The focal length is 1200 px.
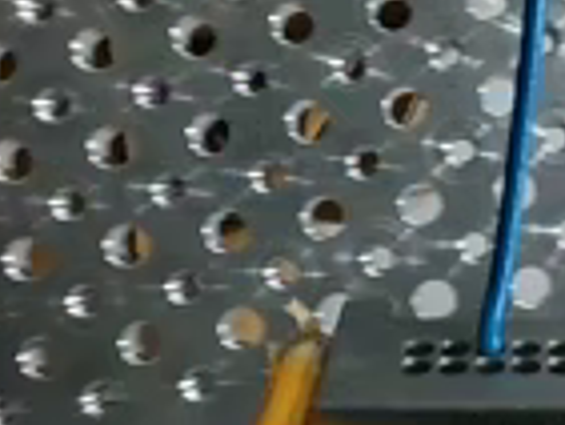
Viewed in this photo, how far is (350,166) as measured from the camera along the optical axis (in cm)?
24.9

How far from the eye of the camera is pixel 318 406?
0.385 feet

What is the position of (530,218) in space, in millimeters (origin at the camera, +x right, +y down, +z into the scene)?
(50, 1, 243)

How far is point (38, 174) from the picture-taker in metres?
0.26

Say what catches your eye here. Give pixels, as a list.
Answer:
- cable (530,50)

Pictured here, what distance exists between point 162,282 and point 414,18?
0.07 metres

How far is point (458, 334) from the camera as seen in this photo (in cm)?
12.6

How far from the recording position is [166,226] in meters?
0.25

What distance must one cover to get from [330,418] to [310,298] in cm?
13.3

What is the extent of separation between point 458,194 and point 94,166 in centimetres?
7.4

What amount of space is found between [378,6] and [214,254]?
61 millimetres

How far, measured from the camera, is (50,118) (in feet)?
0.84

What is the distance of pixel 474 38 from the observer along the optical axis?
24.4 cm

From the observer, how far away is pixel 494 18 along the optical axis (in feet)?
0.80

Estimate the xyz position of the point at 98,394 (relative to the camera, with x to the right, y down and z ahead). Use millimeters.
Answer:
(-37, 37, 256)
